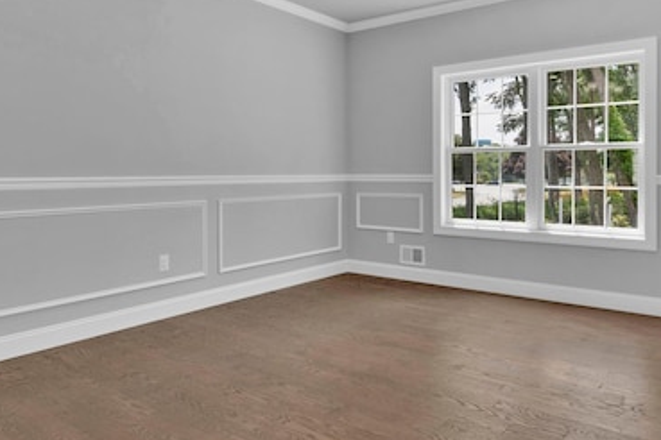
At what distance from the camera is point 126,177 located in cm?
384

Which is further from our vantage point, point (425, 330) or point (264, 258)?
point (264, 258)

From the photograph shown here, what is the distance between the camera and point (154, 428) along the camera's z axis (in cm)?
244

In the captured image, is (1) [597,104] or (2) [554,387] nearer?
(2) [554,387]

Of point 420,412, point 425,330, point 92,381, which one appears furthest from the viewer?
point 425,330

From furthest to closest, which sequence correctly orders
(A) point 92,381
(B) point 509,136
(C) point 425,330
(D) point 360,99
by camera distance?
(D) point 360,99 > (B) point 509,136 > (C) point 425,330 > (A) point 92,381

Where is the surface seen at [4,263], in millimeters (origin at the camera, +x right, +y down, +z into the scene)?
(-1869, 235, 3284)

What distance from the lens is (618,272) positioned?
4014 millimetres

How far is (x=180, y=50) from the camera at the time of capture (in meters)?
4.09

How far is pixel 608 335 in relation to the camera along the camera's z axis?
3469 millimetres

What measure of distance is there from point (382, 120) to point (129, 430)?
377 cm

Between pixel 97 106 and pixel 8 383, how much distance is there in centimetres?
174

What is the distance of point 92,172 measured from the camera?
3.67 meters

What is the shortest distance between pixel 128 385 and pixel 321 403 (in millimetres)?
1035

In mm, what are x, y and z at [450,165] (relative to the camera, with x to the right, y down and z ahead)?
(1176, -538, 5015)

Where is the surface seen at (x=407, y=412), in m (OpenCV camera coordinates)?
(0.36, 0.87, 2.48)

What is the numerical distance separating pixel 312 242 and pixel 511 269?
1.93 metres

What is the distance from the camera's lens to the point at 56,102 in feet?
11.3

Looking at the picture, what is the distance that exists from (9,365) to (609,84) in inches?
178

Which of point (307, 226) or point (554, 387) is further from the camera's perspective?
point (307, 226)

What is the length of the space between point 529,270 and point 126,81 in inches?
139

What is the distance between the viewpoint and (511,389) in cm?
269

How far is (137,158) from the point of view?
12.8 feet
